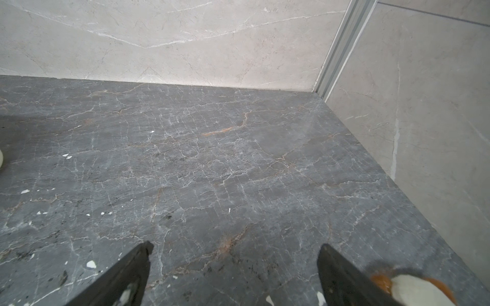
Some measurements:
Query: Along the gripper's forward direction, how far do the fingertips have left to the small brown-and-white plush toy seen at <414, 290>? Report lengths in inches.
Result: 0.8 in
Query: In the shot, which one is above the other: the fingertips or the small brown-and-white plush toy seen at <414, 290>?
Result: the fingertips
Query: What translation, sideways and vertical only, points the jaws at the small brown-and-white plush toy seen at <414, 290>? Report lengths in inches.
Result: 5.8 in right, 3.0 in down
